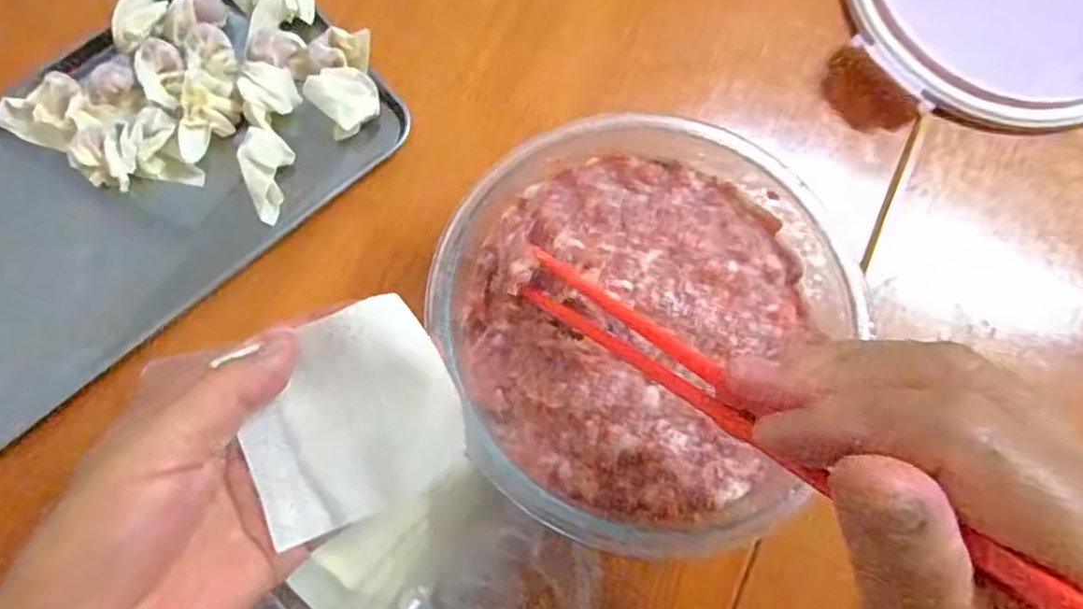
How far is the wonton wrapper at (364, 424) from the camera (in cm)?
23.2
